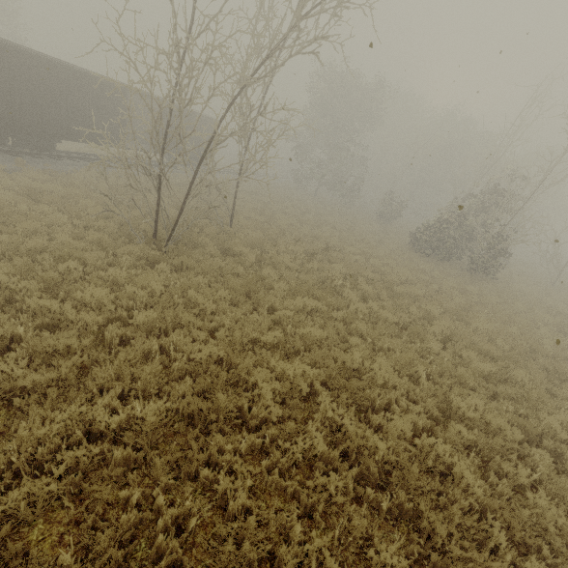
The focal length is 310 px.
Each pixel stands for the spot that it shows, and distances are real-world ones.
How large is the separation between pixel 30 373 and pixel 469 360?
1002 cm

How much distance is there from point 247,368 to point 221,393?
0.90m

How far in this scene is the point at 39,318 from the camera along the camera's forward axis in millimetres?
6003

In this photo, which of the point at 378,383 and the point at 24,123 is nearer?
the point at 378,383

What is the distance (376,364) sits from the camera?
6797 millimetres

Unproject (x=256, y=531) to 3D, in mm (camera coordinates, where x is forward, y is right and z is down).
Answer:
(3502, -310, 2853)

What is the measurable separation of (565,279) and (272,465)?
113ft

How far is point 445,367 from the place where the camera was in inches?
313

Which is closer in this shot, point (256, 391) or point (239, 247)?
point (256, 391)

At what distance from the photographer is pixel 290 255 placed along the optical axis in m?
13.5

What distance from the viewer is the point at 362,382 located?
634cm

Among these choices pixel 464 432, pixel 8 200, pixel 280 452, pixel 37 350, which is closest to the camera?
pixel 280 452

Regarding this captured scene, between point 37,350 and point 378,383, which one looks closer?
point 37,350

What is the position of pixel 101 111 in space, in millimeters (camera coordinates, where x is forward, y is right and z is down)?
(19243, -10924, -10360)

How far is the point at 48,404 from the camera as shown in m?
4.32

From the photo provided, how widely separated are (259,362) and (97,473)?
3.13 meters

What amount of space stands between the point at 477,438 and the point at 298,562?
14.3 ft

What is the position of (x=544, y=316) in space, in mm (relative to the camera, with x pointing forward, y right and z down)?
(14206, 12352, 1545)

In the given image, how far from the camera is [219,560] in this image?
3.35 metres

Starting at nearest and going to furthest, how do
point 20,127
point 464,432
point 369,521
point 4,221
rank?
point 369,521 → point 464,432 → point 4,221 → point 20,127

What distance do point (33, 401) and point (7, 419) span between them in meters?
0.67

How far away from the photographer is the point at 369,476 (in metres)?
4.81
